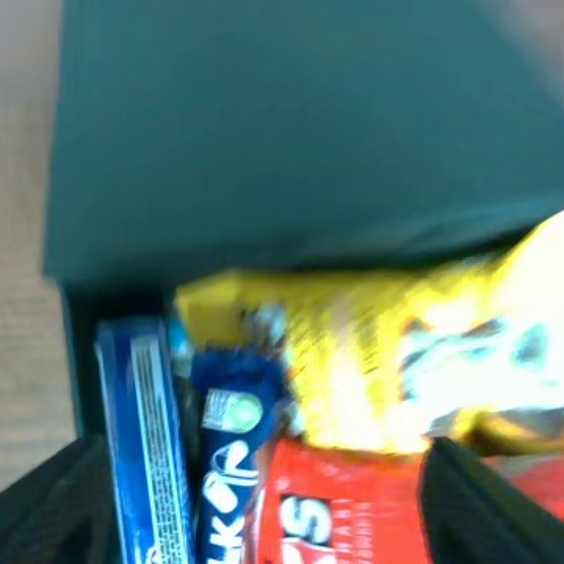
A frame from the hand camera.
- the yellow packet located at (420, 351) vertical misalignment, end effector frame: down by 0.028 meters
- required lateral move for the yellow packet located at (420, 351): right
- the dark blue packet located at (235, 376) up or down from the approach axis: down
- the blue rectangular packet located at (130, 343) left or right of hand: left
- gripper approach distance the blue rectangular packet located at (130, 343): 0.064 meters
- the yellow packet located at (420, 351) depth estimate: 0.178 meters
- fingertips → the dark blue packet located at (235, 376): 0.073 meters
